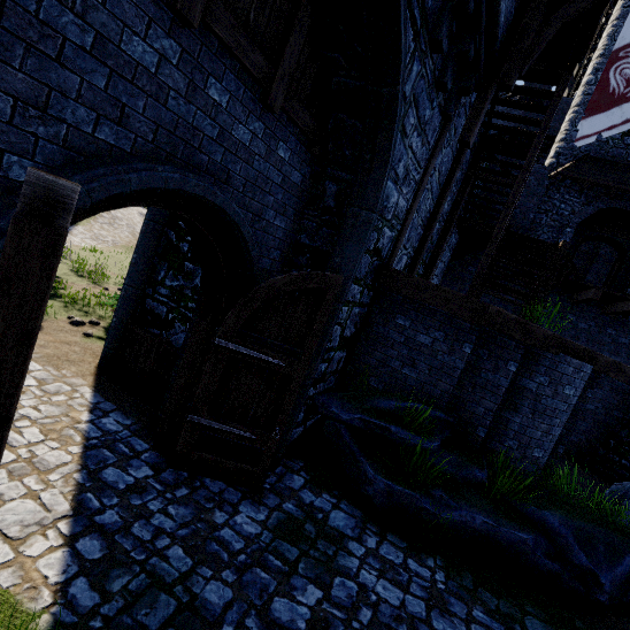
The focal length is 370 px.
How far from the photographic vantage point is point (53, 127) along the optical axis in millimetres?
2754

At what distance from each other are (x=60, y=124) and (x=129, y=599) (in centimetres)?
416

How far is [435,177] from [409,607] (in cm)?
810

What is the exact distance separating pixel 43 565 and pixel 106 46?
14.9 ft

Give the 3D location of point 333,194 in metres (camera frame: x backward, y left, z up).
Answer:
(-5.82, -0.32, 1.91)

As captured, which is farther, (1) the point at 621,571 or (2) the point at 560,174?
(2) the point at 560,174

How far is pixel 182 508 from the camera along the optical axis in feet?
16.0

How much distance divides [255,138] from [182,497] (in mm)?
4751

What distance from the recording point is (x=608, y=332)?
14332 millimetres

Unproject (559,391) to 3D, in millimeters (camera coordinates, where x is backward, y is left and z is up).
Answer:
(-7345, -5095, -1575)

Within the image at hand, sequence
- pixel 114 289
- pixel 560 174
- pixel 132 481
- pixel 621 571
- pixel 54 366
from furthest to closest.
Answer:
pixel 560 174 > pixel 114 289 > pixel 54 366 > pixel 621 571 > pixel 132 481

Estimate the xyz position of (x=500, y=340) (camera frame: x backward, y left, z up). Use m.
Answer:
(-7.29, -3.81, -0.52)

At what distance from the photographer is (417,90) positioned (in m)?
5.64

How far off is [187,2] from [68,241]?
61.7 feet

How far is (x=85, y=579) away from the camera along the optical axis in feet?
12.0

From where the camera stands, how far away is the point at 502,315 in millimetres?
6435

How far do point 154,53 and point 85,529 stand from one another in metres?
4.75

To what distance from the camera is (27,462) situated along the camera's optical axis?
4.76m

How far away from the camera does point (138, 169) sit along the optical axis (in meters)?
3.18

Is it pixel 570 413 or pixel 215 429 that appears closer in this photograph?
pixel 215 429

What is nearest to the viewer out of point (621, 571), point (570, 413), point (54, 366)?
point (621, 571)

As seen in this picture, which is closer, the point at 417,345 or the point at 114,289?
the point at 417,345

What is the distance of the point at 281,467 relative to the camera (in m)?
6.38
